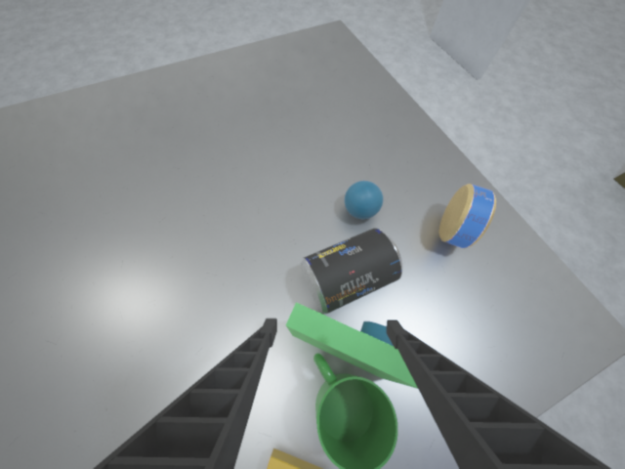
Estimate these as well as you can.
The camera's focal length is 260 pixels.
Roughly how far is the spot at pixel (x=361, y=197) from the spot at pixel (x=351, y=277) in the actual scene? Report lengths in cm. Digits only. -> 12.1
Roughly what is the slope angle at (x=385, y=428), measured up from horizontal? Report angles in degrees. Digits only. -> 89
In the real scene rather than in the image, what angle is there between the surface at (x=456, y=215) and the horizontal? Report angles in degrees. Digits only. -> 90
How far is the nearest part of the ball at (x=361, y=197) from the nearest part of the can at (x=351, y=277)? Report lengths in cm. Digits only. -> 2.7
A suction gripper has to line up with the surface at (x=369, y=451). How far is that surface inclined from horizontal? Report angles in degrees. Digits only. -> 89
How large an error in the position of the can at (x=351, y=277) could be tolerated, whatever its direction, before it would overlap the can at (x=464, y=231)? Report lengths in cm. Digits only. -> 8.5
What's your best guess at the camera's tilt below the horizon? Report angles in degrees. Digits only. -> 65
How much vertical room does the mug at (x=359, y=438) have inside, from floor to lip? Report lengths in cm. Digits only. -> 8.2
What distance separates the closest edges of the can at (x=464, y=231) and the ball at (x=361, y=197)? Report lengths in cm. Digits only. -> 9.3
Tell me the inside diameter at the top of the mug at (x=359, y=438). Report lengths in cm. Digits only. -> 6.7
